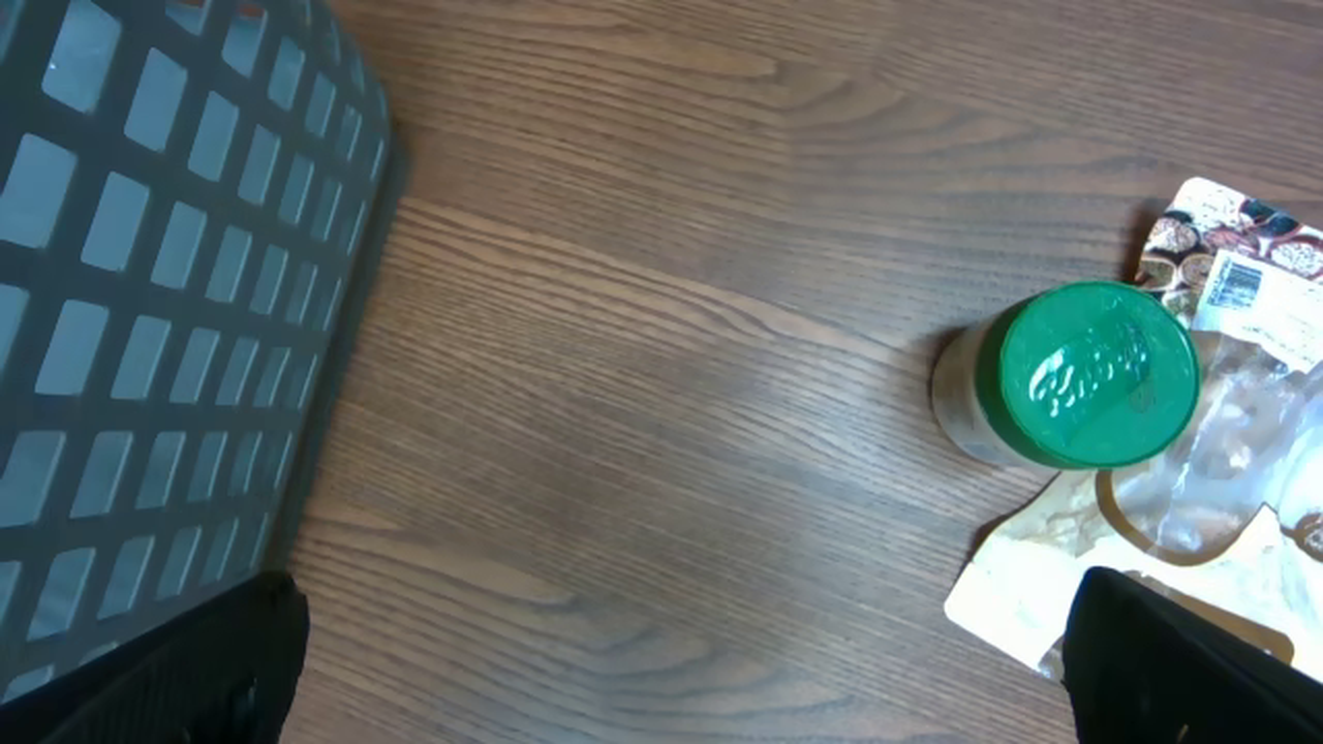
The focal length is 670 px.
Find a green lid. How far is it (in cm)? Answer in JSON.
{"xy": [1086, 375], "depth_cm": 22.7}
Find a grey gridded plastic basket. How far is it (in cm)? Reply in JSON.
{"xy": [203, 162], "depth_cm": 20.3}
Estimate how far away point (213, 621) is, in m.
0.07
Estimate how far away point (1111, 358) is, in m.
0.23
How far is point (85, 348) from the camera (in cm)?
17.9
